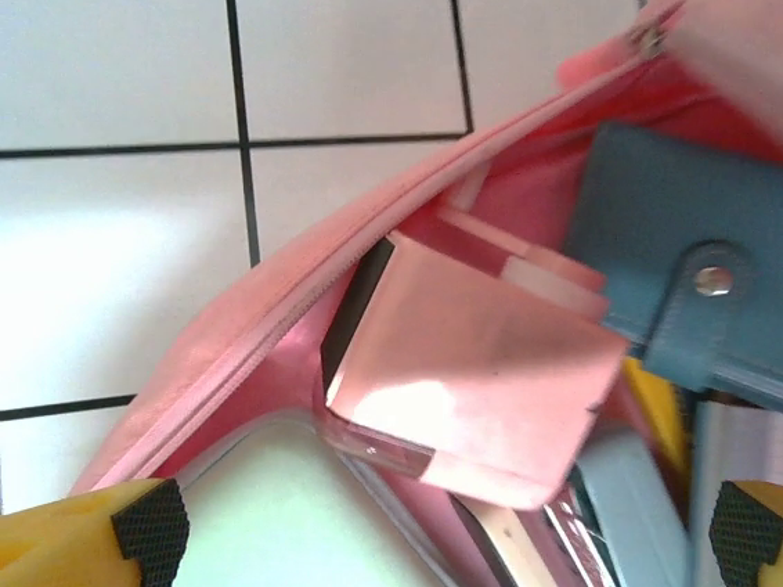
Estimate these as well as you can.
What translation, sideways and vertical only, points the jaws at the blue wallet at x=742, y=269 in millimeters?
102 mm right; 1 mm up
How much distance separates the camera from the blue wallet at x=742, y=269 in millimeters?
187 mm
